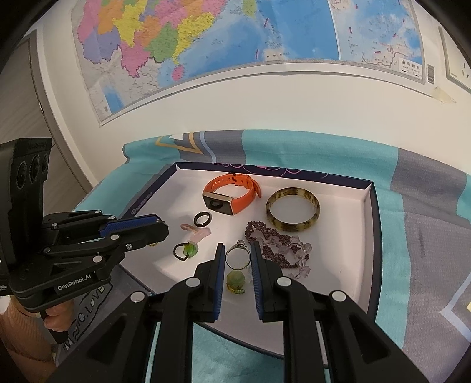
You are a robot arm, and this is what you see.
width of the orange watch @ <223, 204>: 0.067 m
